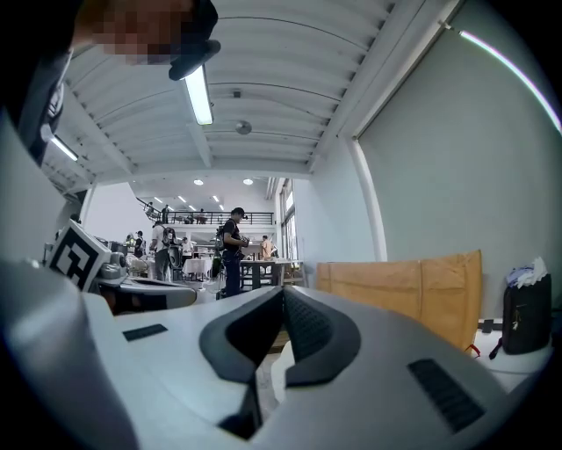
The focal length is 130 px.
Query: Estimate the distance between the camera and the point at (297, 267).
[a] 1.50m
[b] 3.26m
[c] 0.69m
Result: b
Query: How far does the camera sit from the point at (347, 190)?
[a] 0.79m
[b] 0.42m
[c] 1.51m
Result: c
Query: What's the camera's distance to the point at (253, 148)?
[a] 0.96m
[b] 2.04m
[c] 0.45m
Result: b
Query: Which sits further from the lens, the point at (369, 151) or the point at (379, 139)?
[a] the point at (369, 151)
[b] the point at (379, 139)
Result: a
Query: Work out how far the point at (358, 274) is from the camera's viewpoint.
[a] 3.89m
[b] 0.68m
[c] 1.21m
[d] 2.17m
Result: c
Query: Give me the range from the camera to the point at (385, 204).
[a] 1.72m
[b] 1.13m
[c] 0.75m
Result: b
